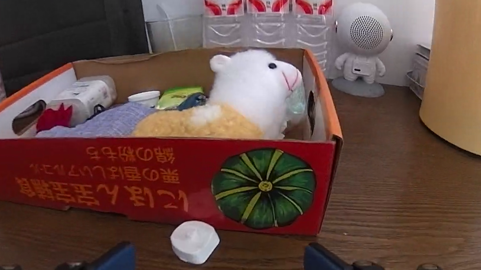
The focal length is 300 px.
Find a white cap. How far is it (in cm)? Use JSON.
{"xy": [194, 240], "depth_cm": 18.2}
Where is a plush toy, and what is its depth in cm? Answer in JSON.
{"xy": [252, 86], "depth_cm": 19.7}
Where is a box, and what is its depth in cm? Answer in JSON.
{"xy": [146, 179], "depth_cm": 18.2}
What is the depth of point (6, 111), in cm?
27.6
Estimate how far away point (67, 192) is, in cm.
20.7
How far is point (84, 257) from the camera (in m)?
0.18
